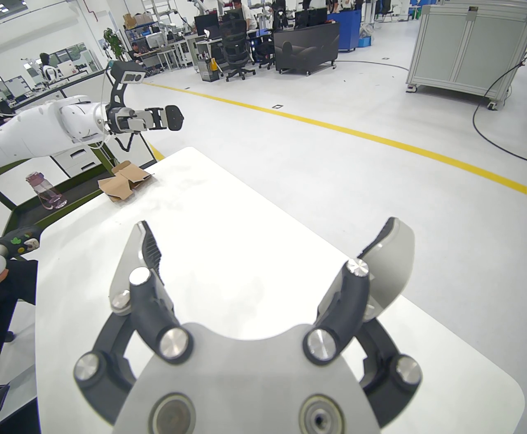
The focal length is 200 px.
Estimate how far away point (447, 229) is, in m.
1.004
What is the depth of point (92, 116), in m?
0.426
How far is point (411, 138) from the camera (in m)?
1.542
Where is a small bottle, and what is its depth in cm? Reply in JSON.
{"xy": [52, 199], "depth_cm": 85.7}
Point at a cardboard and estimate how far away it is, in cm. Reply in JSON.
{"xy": [117, 187], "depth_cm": 59.6}
